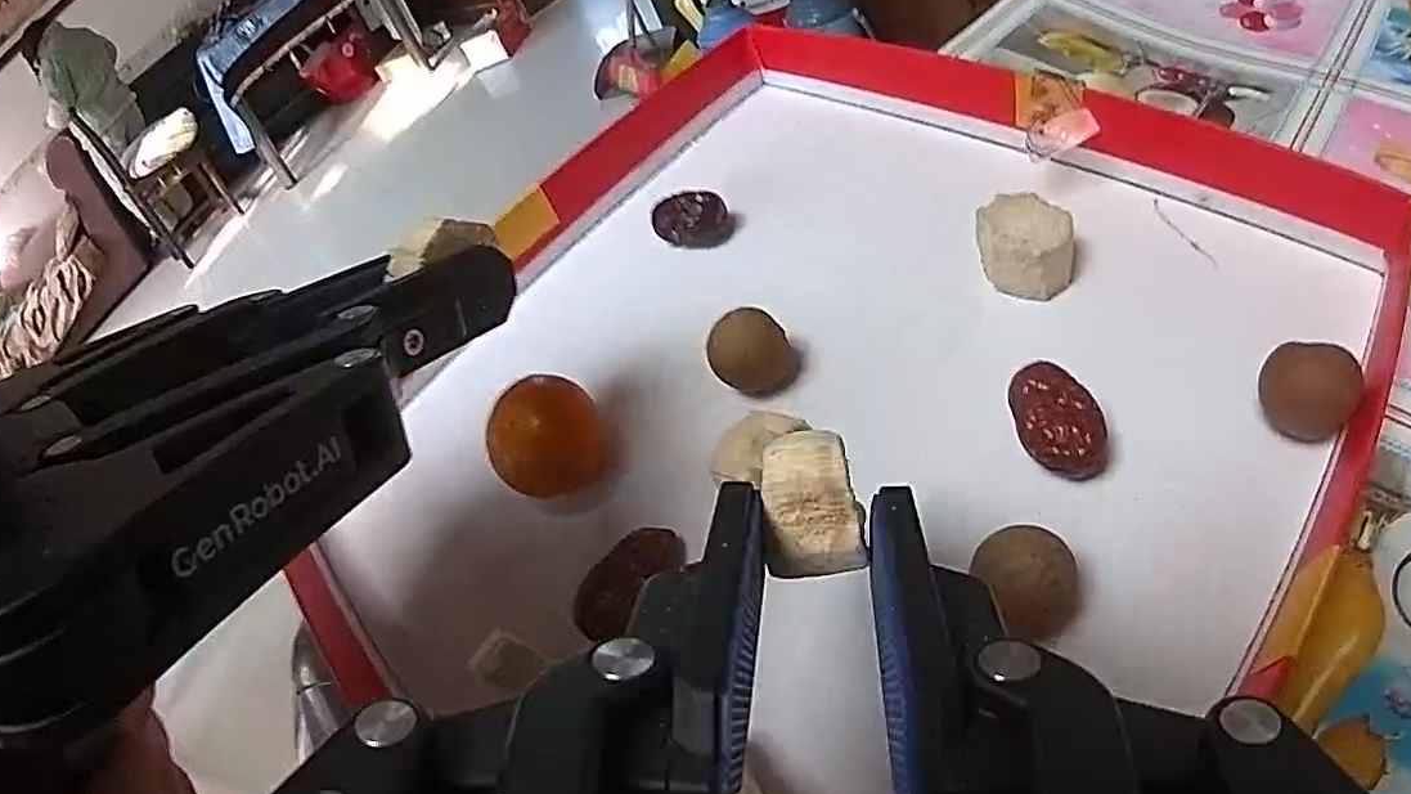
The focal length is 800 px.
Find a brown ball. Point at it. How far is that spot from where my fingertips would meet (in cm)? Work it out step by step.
Where the fingertips would meet: pixel (822, 520), depth: about 12.9 cm
Brown ball: pixel (751, 349), depth: about 20.0 cm
Forward = object depth - fingertip depth = 20.0 - 12.9 = 7.1 cm
Right of the fingertips: about -1.7 cm
Down from the fingertips: about -2.4 cm
Straight-line distance = sqrt(forward^2 + right^2 + down^2) = sqrt(7.1^2 + (-1.7)^2 + (-2.4)^2) = 7.7 cm
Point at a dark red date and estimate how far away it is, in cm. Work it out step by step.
Location: (693, 218)
Opposite edges: (650, 219), (736, 219)
Apparent span = 736 - 650 = 86 px
Real span: about 2.9 cm
Depth = focal length * real span / apparent span = 800 * 2.9 / 86 = 27.0 cm
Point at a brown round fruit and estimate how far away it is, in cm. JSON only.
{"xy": [1311, 387], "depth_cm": 15.3}
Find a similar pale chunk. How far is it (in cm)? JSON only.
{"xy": [813, 520], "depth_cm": 11.1}
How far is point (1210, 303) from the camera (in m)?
0.20
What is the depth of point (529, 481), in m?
0.19
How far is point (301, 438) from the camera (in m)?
0.09
